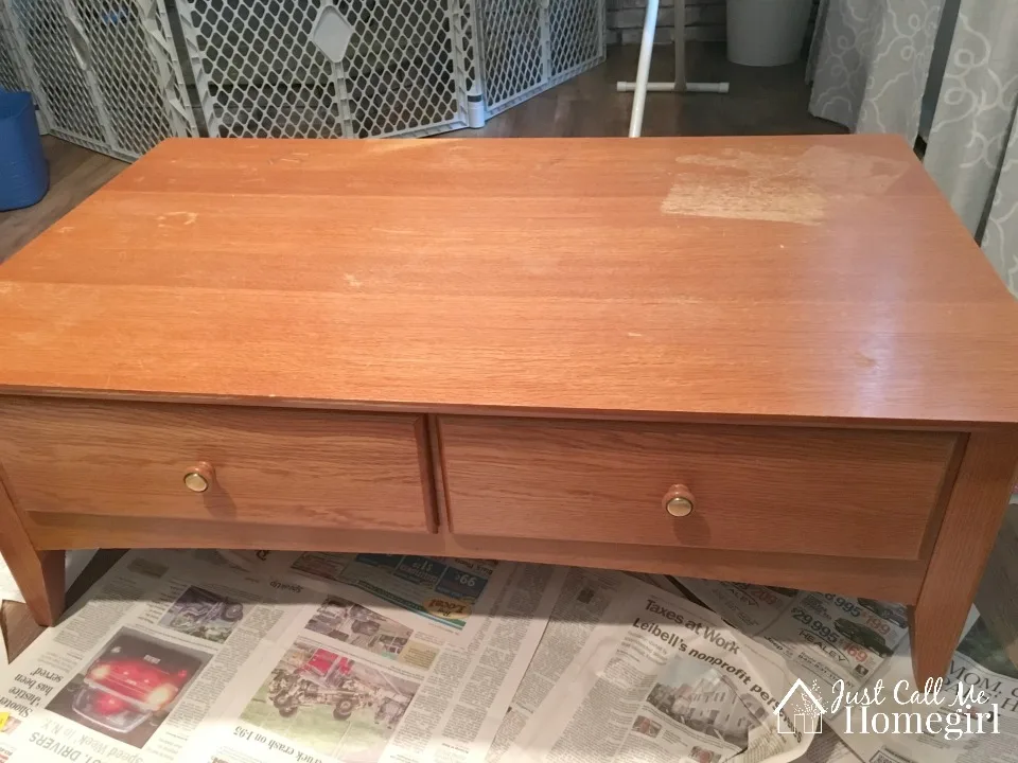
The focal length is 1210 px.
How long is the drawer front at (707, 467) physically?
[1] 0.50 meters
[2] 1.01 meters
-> [1] 0.50 meters
